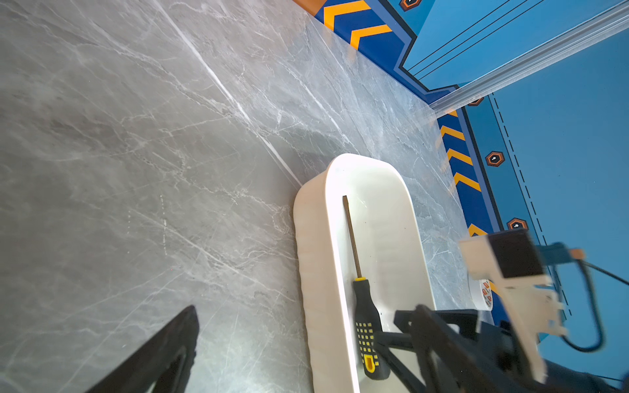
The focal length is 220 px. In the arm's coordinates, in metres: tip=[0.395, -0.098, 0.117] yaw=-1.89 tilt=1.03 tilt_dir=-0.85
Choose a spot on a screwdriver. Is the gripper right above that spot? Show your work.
Screwdriver: at (368, 324)
Spot straight below the gripper: (215, 304)
Offset right in the image ~ 0.160 m
Offset up in the image ~ -0.026 m
Image right, in the arm's axes = (cos(yaw), sin(yaw)) = (cos(-1.89), sin(-1.89)) = (-0.314, -0.949)
Image up, in the arm's axes = (-sin(yaw), cos(yaw)) = (0.949, -0.314)
Move = offset right * image right + offset up * image up = 0.160 * (-0.314, -0.949) + (-0.026) * (0.949, -0.314) = (-0.075, -0.144) m
Target = tip + move = (0.395, -0.098) + (-0.075, -0.144) = (0.320, -0.242) m
Length of the move = sqrt((-0.075)**2 + (-0.144)**2) = 0.162 m
Lined up (within 0.02 m)? 0.162 >= 0.02, so no
